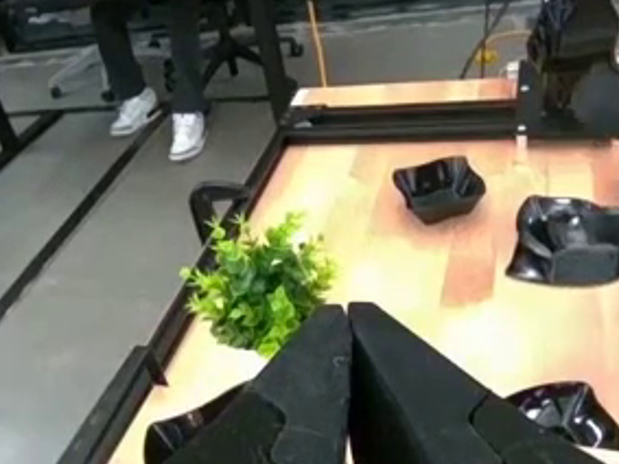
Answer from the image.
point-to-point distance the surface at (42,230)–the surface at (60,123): 0.9 meters
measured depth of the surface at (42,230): 2.3 meters
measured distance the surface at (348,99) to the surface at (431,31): 2.3 meters
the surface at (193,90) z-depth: 2.5 meters
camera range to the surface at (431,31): 3.2 meters
